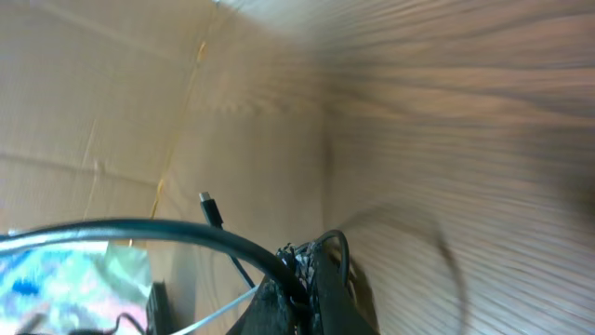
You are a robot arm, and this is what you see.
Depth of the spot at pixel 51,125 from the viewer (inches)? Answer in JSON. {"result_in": 31}
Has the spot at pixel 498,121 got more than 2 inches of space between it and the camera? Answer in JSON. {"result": true}
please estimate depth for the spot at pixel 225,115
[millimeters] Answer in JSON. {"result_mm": 551}
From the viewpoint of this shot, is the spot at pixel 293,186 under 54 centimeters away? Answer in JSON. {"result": true}
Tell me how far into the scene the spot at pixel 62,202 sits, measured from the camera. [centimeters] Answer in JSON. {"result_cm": 83}
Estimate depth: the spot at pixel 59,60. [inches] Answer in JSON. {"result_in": 31}
